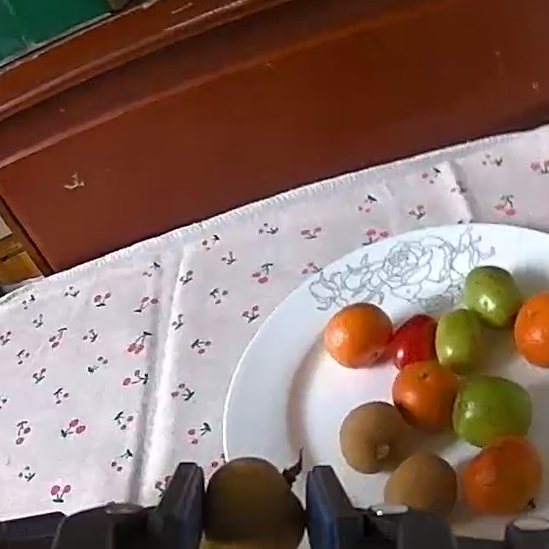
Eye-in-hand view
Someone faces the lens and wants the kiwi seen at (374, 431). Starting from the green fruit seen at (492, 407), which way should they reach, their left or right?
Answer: right
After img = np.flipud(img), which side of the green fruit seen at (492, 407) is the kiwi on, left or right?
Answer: left
